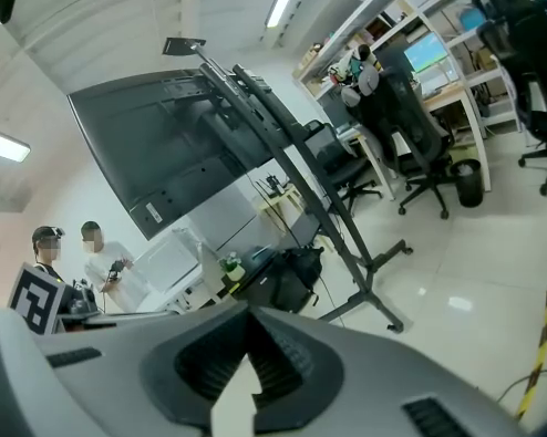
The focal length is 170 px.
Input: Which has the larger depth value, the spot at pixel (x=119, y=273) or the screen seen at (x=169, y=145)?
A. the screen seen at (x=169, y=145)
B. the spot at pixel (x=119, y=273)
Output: B
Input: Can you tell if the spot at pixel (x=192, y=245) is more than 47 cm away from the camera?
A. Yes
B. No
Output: A
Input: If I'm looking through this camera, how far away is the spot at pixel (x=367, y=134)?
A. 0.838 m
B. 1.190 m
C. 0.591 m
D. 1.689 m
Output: B
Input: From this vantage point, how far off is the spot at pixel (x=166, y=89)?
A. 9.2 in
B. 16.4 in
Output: B
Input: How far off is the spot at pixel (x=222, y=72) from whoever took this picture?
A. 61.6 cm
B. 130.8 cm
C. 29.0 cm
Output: A
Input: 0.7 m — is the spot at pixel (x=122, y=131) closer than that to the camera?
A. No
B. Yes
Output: B
